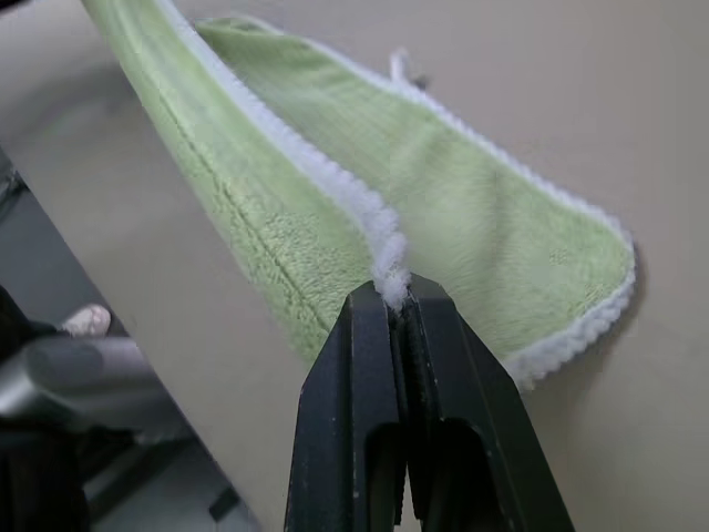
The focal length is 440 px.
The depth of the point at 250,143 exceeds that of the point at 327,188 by 1.0 in.
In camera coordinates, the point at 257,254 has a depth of 4.8 in.
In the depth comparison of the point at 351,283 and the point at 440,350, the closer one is the point at 440,350.
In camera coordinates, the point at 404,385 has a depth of 2.7 in.
